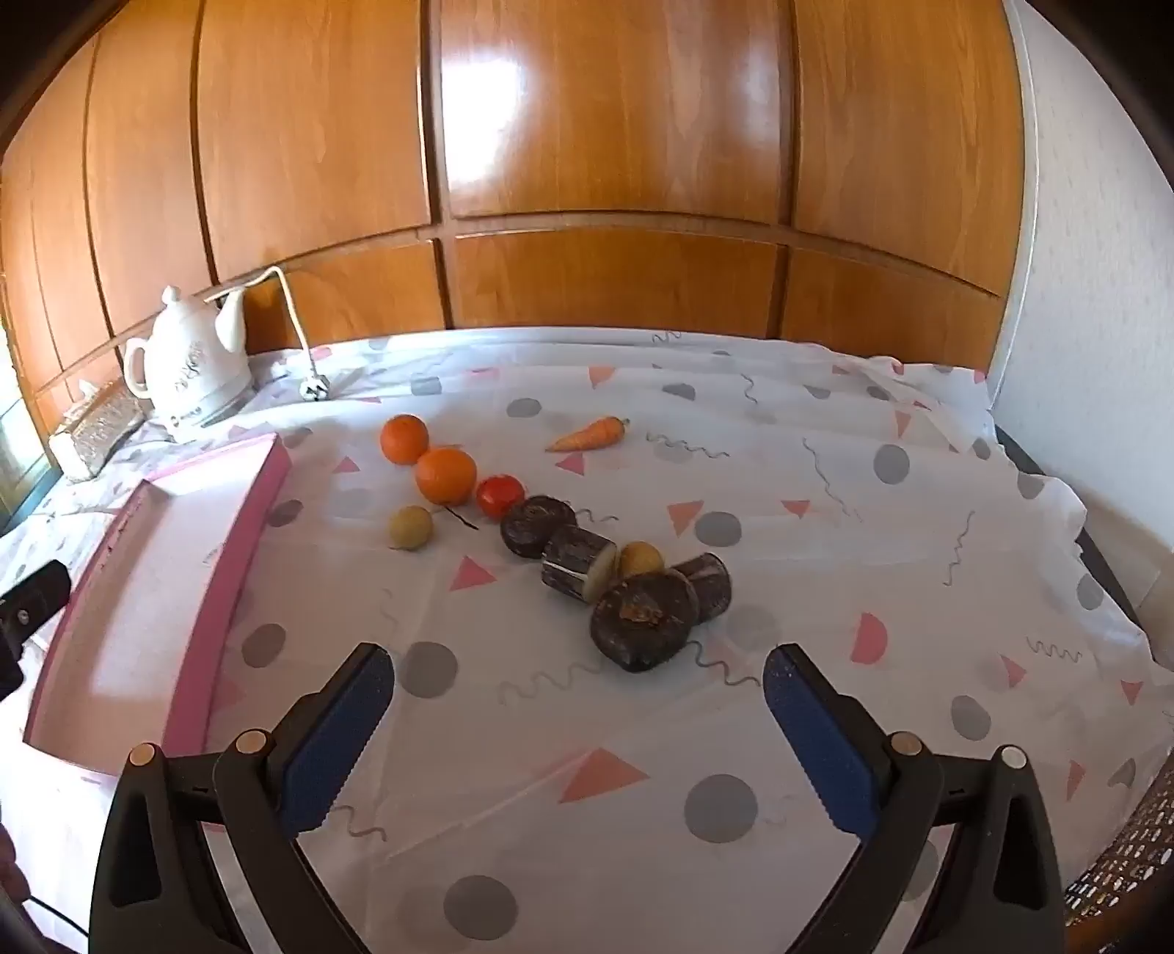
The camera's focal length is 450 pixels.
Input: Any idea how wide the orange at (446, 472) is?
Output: About 40 mm.
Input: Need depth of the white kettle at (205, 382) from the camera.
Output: About 392 mm.
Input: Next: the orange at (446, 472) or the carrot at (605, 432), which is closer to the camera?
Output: The orange.
